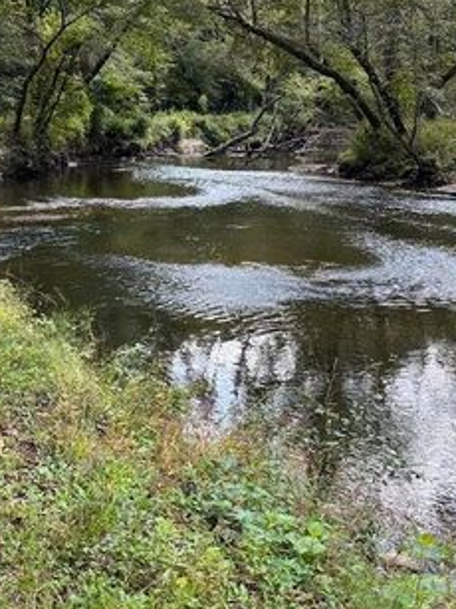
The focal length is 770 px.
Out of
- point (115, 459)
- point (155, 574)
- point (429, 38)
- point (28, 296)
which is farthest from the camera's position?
point (429, 38)

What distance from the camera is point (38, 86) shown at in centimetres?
2659

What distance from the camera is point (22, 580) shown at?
3158mm

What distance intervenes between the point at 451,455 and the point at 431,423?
0.63 metres

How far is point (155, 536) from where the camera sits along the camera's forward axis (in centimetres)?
354

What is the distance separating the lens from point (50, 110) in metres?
26.6

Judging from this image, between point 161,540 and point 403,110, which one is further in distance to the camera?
point 403,110

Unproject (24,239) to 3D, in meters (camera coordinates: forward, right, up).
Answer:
(14.18, -3.75, 1.22)

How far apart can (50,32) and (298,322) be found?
1902 centimetres

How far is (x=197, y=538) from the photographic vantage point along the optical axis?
3.66 metres

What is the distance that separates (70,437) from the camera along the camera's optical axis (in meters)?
4.56

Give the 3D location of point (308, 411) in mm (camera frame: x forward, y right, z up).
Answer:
(6919, 717, -952)

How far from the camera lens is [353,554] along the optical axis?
4006 millimetres

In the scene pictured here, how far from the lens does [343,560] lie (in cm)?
393

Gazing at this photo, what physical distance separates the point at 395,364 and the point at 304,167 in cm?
2423

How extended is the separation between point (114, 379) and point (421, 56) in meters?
19.1

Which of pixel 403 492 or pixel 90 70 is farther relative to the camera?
pixel 90 70

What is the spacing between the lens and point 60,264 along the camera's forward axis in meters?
12.3

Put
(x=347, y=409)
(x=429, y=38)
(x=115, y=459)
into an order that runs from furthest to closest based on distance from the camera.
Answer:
(x=429, y=38)
(x=347, y=409)
(x=115, y=459)

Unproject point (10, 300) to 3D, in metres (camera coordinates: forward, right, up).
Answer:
(8.15, -2.30, 0.05)

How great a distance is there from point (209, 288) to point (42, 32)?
17258mm

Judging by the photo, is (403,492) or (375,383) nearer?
(403,492)

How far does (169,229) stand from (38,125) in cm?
1248
